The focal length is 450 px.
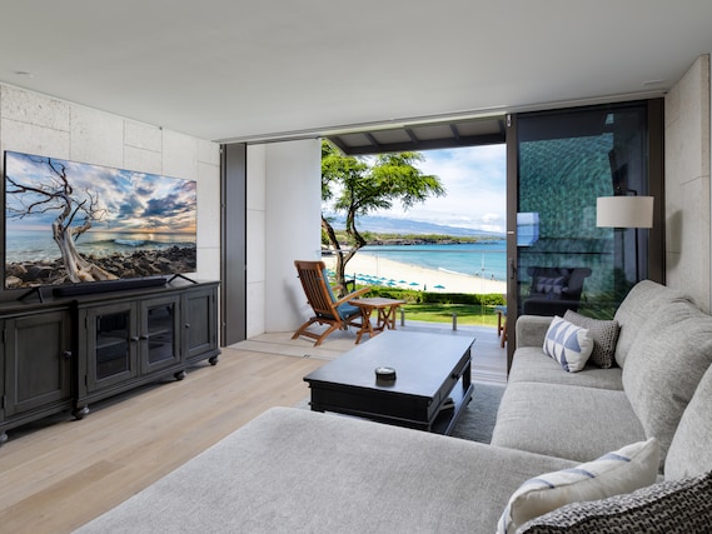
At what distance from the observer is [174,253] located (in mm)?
4135

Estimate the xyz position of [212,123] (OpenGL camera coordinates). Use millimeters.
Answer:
(-1341, 1340, -4210)

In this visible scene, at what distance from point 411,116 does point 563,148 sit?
1.31 metres

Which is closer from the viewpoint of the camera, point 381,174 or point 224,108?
point 224,108

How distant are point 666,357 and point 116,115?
4252 mm

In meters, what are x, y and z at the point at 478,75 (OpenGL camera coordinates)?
(0.82, 1.28, -3.06)

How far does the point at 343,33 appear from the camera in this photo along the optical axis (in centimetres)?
240

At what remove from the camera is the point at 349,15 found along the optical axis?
2217 millimetres

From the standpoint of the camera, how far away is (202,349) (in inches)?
166

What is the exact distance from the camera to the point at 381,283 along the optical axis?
27.9ft

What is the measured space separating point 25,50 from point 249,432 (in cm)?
256

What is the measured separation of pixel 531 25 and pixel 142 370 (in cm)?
349

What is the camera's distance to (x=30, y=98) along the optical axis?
3.27m

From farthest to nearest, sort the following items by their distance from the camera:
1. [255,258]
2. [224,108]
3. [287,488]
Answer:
[255,258], [224,108], [287,488]

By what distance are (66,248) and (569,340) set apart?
3431 mm

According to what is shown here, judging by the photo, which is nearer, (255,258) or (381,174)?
(255,258)

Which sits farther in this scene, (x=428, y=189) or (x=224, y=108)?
(x=428, y=189)

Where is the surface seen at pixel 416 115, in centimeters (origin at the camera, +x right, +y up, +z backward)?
(53, 134, -404)

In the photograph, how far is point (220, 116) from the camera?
399 centimetres

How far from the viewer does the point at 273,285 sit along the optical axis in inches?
231

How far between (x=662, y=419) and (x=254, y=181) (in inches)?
194

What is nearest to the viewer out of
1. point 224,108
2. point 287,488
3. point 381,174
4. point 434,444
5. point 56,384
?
point 287,488

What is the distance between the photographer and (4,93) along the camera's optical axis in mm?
3115
